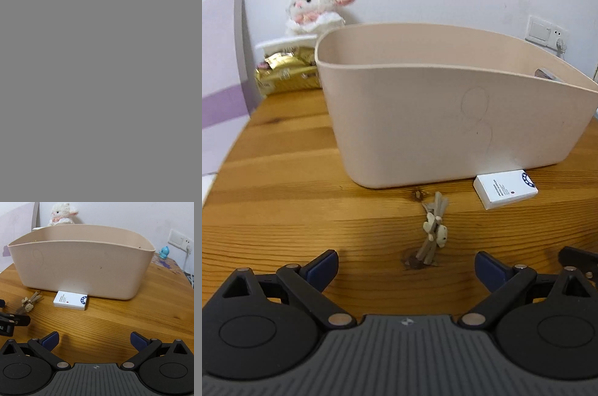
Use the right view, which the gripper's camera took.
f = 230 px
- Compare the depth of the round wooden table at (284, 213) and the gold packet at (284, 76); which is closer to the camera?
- The round wooden table
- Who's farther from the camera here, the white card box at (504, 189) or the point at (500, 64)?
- The point at (500, 64)
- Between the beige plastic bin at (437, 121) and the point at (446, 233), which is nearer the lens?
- The beige plastic bin at (437, 121)
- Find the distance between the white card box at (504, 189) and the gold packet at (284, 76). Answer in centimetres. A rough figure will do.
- About 38 cm
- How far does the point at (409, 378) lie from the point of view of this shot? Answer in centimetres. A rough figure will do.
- About 4 cm
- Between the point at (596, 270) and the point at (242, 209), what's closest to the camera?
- The point at (596, 270)
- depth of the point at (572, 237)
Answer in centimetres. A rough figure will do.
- About 17 cm
